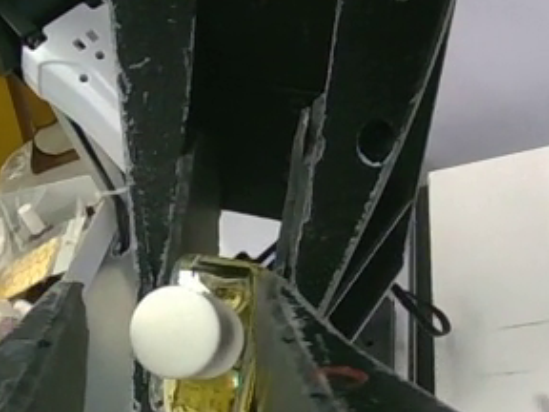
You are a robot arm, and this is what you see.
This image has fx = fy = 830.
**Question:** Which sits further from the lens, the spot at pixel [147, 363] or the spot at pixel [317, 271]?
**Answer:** The spot at pixel [317, 271], I'd say.

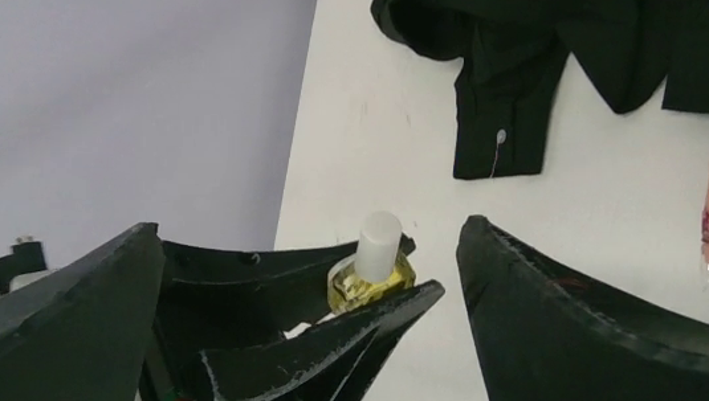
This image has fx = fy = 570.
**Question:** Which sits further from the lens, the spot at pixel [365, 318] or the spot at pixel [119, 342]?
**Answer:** The spot at pixel [365, 318], I'd say.

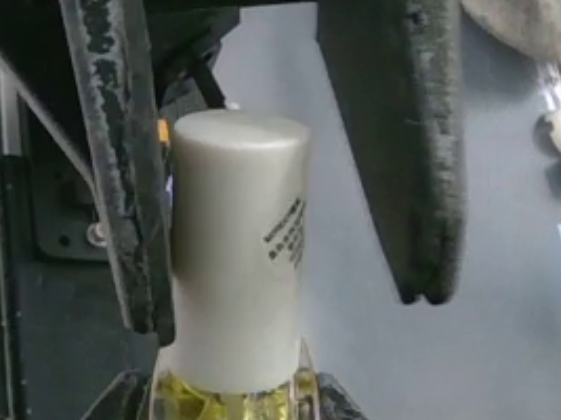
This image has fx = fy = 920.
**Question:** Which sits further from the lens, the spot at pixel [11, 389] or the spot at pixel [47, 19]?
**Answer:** The spot at pixel [11, 389], I'd say.

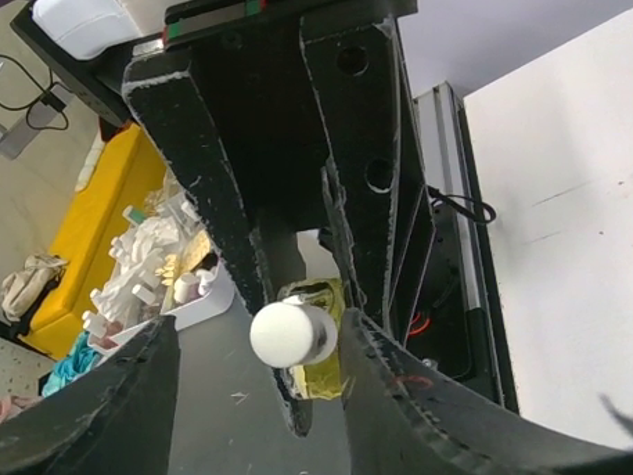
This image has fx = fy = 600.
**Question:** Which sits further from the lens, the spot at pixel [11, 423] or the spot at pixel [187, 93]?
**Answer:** The spot at pixel [187, 93], I'd say.

